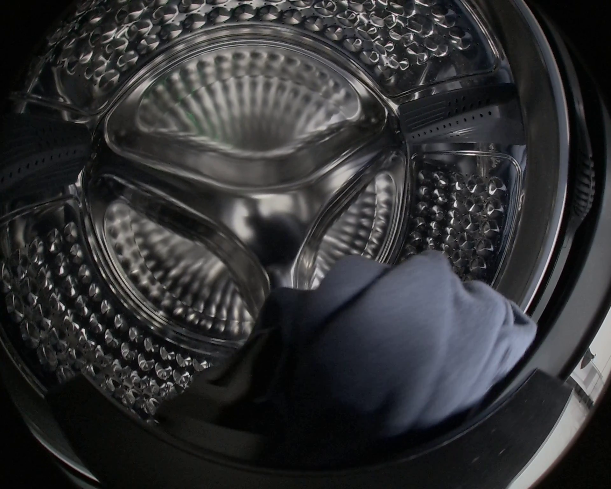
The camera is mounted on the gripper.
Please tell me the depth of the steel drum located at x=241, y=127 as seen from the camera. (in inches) The camera is 6 inches from the steel drum located at x=241, y=127.
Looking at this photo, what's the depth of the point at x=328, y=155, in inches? It's 7 inches away.
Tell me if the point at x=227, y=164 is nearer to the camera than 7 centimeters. No
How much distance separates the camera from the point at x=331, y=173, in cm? It's roughly 19 centimeters from the lens.
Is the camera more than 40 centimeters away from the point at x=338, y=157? No
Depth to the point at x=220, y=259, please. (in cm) Approximately 18 centimeters.
